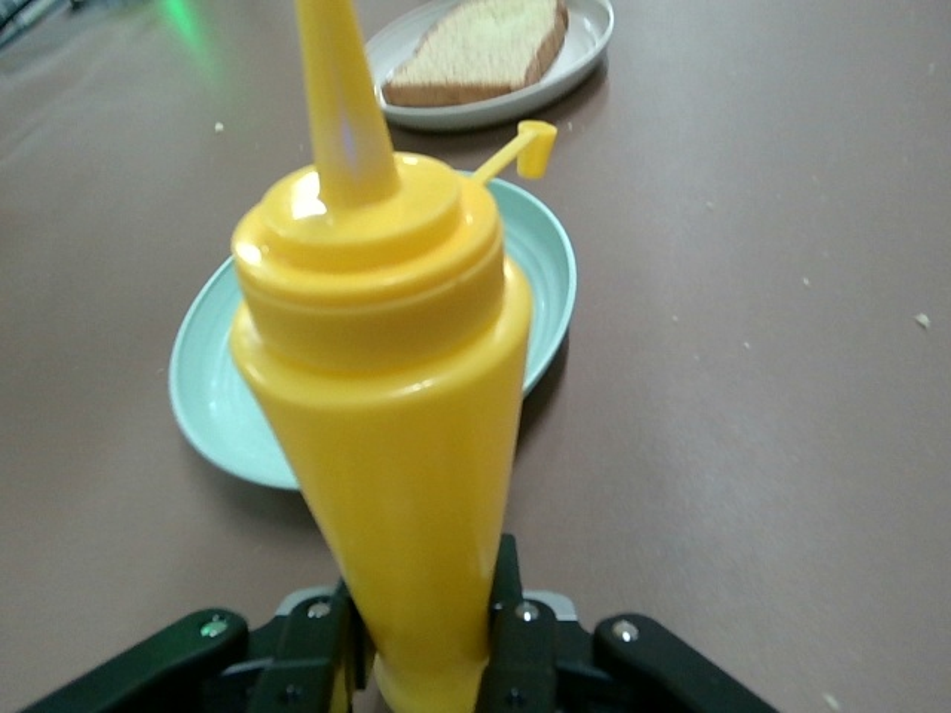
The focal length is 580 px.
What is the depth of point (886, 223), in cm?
26.9
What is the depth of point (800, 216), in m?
0.283
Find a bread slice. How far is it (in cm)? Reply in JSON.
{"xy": [491, 48], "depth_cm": 41.9}
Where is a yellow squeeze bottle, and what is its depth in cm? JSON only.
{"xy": [384, 315], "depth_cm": 7.2}
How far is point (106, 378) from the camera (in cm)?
31.9
